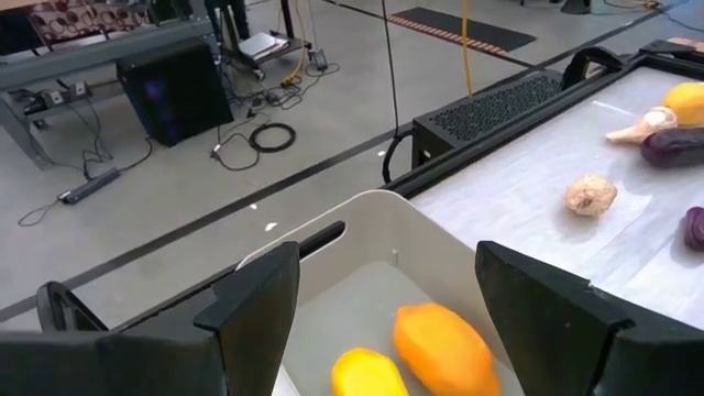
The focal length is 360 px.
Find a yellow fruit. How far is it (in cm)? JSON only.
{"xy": [365, 375], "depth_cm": 22.2}
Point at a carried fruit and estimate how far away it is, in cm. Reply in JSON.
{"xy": [683, 99], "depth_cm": 44.7}
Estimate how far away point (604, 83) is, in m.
0.549
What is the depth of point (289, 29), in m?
3.021
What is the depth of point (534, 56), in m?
2.737
